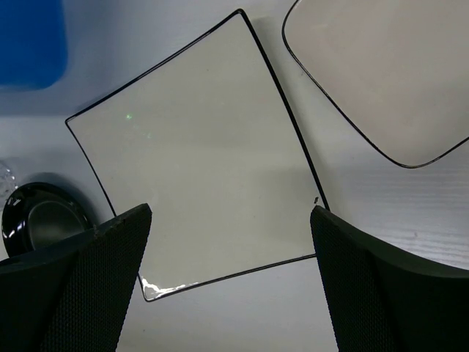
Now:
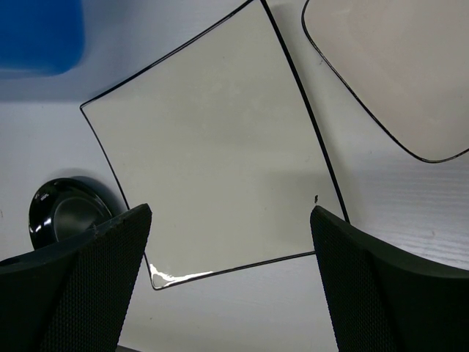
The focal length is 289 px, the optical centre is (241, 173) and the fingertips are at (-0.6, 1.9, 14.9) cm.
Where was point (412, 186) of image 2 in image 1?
[393, 190]
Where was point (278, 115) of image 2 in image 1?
[263, 122]
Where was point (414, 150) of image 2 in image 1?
[393, 156]
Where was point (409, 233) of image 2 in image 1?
[392, 235]
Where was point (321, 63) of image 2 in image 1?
[302, 74]
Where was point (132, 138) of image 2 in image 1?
[119, 150]
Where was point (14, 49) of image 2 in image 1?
out of view
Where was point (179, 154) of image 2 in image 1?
[167, 162]
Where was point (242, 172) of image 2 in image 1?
[232, 178]
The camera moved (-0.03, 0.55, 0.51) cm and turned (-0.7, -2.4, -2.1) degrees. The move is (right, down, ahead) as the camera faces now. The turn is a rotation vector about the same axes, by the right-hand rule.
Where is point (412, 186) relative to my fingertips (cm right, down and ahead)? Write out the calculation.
Match in image 1: (393, 190)
Lens distortion: small
Without the rotation = (393, 190) rotated by (0.7, 2.4, 2.1) degrees = (408, 193)
Parallax in y = 193 - 186 = 7 px, too small to triangulate
Depth ≈ 23.0 cm
Right of the camera ≈ 13.8 cm
Down from the camera ≈ 1.0 cm
Offset = (right, down, depth) - fingertips = (13.8, 1.0, 23.0) - (-0.6, 1.9, 14.9) = (14.4, -0.9, 8.1) cm
Would the fingertips close on that exact spot? no
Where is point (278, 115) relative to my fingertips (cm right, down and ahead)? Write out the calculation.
Match in image 1: (263, 122)
Lens distortion: small
Without the rotation = (263, 122) rotated by (0.7, 2.4, 2.1) degrees = (277, 119)
Parallax in y = 119 - 115 = 4 px, too small to triangulate
Depth ≈ 25.3 cm
Right of the camera = (x - centre x) × depth / focal length = (278 - 241) × 25.3 / 289 = 3.2 cm
Down from the camera = (y - centre y) × depth / focal length = (115 - 173) × 25.3 / 289 = -5.1 cm
Offset = (right, down, depth) - fingertips = (3.2, -5.1, 25.3) - (-0.6, 1.9, 14.9) = (3.8, -7.0, 10.4) cm
Would the fingertips close on that exact spot? no
